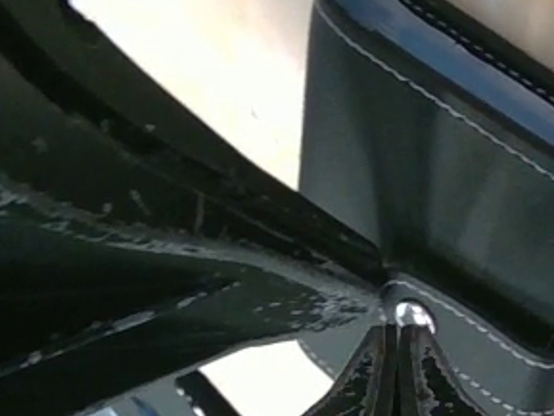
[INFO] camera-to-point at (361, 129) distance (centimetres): 16.6
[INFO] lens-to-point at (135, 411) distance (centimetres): 49.6
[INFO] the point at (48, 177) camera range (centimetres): 10.8
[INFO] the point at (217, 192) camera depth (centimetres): 13.9
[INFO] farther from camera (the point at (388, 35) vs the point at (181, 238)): point at (388, 35)
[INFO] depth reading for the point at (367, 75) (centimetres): 15.7
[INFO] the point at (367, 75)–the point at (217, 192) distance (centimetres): 3.9
